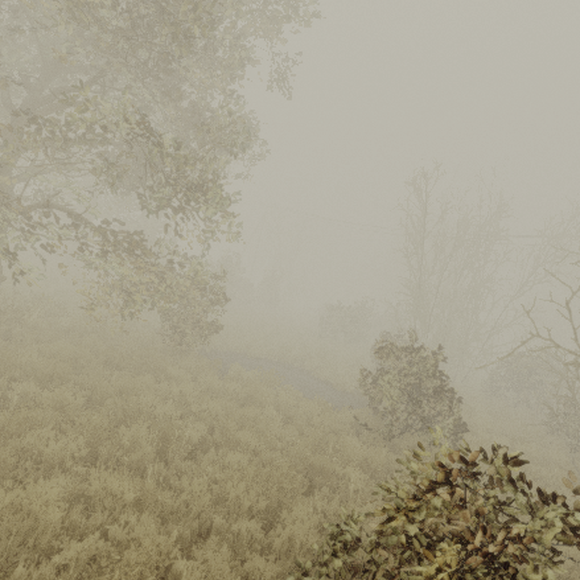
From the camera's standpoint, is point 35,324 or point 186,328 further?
point 186,328

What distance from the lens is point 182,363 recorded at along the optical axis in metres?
11.2

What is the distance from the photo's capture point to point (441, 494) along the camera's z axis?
302 centimetres

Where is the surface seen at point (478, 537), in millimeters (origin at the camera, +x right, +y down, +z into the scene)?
(1308, 1704, 2783)

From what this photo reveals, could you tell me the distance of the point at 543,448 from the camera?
13.0m

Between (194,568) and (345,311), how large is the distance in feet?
81.5

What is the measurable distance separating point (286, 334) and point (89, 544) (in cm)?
1964

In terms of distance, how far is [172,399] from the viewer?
8.63 meters

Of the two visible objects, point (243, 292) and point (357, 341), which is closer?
point (357, 341)

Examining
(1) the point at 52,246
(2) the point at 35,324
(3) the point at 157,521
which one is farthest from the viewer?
(2) the point at 35,324

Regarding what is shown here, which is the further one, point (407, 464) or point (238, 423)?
point (238, 423)

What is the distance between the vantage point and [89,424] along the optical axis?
6767 mm

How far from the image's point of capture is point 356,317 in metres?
29.6

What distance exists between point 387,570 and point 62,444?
434 cm

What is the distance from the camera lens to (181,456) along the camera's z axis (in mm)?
7022

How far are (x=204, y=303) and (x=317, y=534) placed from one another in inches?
323

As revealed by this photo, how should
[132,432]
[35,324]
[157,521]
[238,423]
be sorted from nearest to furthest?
1. [157,521]
2. [132,432]
3. [238,423]
4. [35,324]

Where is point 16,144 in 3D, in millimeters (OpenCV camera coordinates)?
(-6756, -3625, 11352)

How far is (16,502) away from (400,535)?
11.7 ft

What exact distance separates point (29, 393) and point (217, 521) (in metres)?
3.74

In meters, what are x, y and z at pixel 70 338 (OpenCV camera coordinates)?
(-5.53, 1.26, 11.43)

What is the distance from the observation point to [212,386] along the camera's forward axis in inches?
406

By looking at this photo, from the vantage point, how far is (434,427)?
10.2 m
